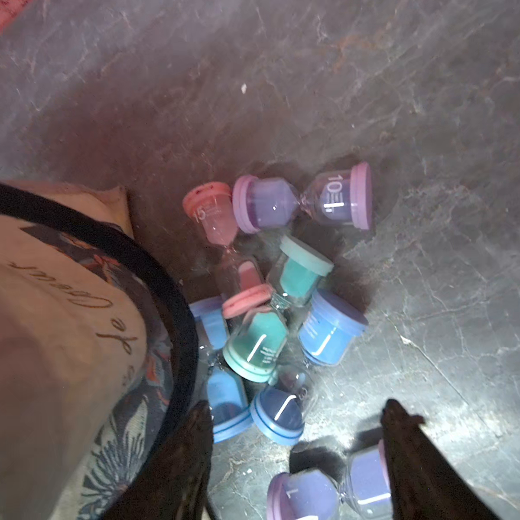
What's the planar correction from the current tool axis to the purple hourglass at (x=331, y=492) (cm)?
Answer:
Right 2.6 centimeters, then down 14.5 centimeters.
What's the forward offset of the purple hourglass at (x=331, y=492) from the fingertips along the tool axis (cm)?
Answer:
~5.3 centimeters.
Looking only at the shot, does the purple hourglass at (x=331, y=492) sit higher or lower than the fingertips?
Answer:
Lower.
